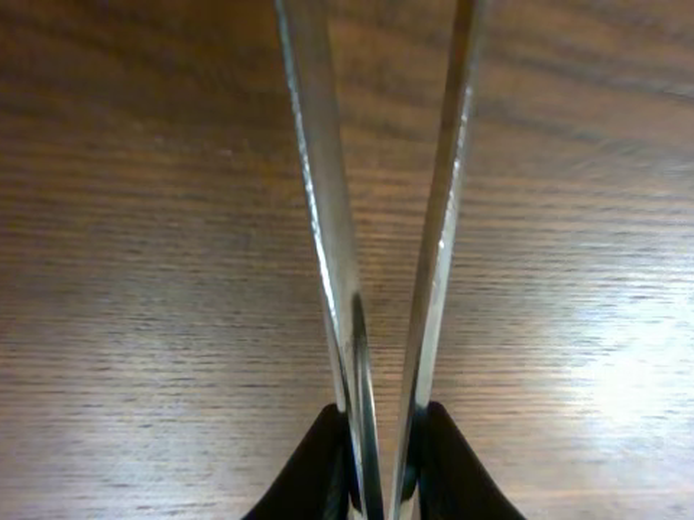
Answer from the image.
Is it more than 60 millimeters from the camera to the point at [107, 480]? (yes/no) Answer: yes
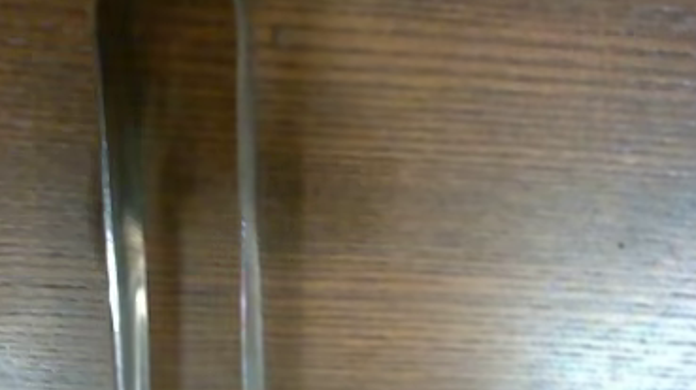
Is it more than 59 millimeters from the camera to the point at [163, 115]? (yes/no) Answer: yes
